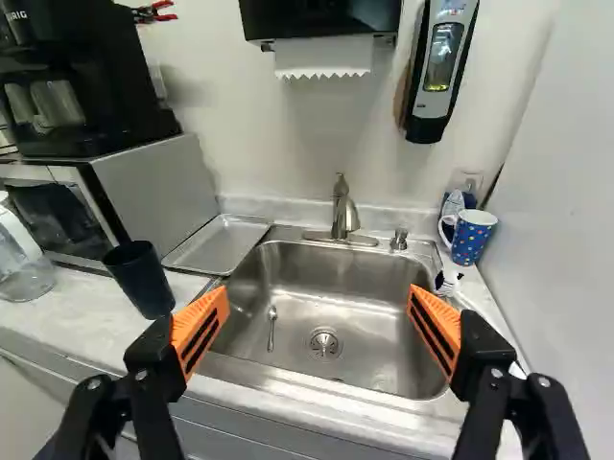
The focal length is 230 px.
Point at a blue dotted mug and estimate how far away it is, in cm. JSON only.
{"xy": [470, 238], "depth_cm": 59.7}
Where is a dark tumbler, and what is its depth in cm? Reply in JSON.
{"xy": [141, 281], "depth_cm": 46.1}
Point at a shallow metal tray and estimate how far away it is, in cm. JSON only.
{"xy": [220, 245], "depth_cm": 76.2}
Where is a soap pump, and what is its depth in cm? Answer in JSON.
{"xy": [399, 240], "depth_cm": 72.9}
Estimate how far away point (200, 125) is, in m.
0.783
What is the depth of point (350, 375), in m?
0.619
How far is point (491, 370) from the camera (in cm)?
10.5
